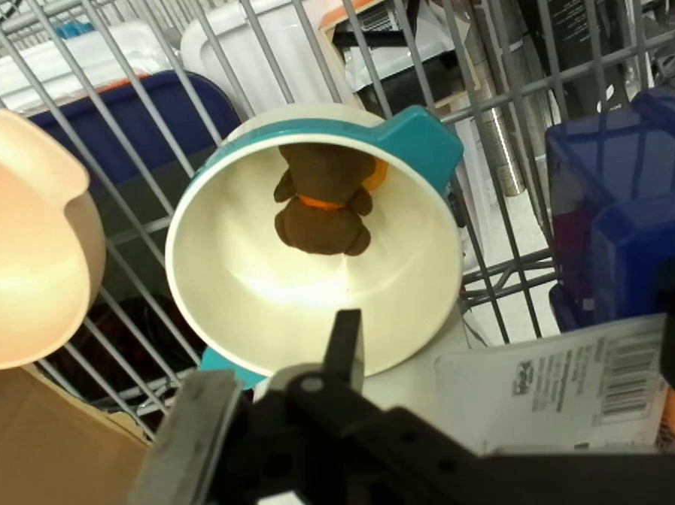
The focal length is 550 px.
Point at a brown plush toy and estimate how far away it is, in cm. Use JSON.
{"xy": [318, 224], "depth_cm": 25.0}
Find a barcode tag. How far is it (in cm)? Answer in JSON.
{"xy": [563, 393], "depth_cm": 16.6}
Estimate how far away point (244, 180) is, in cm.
25.0
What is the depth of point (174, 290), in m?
0.232
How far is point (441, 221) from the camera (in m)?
0.235
